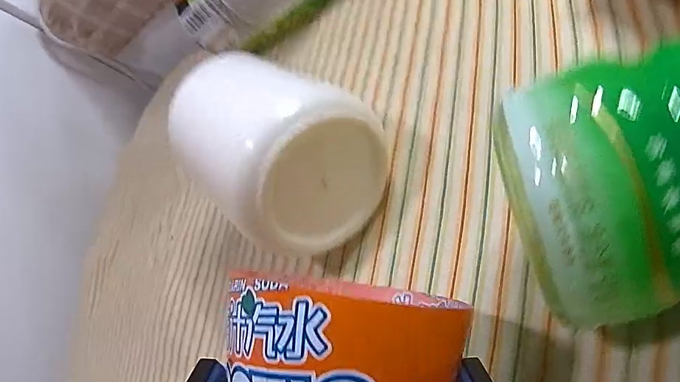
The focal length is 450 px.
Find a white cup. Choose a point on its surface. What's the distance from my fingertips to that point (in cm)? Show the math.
Where the fingertips would meet: at (343, 374), depth ~ 12.9 cm
White cup: at (288, 153), depth ~ 14.8 cm
Forward = object depth - fingertip depth = 14.8 - 12.9 = 1.9 cm
Right of the fingertips ~ -1.8 cm
Down from the fingertips ~ -6.8 cm
Straight-line distance = sqrt(forward**2 + right**2 + down**2) = sqrt(1.9**2 + (-1.8)**2 + (-6.8)**2) = 7.3 cm
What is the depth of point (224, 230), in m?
0.268
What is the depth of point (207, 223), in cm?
28.3
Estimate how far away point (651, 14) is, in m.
0.128
